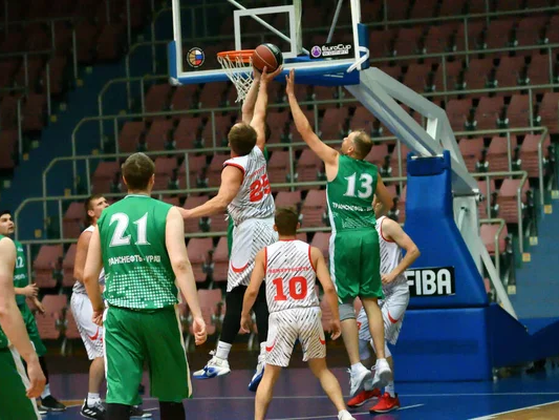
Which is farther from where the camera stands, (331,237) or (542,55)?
(542,55)

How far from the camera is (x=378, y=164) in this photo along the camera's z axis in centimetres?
2575

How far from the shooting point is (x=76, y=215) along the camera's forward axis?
90.1 feet

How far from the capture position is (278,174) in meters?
26.9

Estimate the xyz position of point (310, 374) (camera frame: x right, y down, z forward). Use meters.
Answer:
(0.35, 1.83, 21.07)

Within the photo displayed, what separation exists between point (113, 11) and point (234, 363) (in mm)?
13094

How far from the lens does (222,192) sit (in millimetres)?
13582

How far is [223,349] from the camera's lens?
46.0ft

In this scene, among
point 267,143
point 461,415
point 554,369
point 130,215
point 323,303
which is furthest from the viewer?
point 267,143

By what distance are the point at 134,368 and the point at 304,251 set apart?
272cm

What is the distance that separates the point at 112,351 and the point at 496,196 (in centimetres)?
1457

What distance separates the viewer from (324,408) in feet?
52.4

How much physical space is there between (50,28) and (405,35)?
24.6ft

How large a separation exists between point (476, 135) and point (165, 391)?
16.7m

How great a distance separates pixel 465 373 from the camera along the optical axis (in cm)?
1868

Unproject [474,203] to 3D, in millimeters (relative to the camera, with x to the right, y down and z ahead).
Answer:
(2042, -71, 19847)

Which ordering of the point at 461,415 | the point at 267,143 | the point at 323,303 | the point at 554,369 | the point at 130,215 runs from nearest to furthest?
the point at 130,215 < the point at 461,415 < the point at 554,369 < the point at 323,303 < the point at 267,143

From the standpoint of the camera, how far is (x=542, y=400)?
51.8ft

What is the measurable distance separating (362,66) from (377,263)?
1622 millimetres

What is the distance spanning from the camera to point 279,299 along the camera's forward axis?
13.1 meters

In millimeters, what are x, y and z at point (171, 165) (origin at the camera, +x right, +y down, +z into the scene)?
(-1583, -653, 27750)

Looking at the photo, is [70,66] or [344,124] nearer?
[344,124]
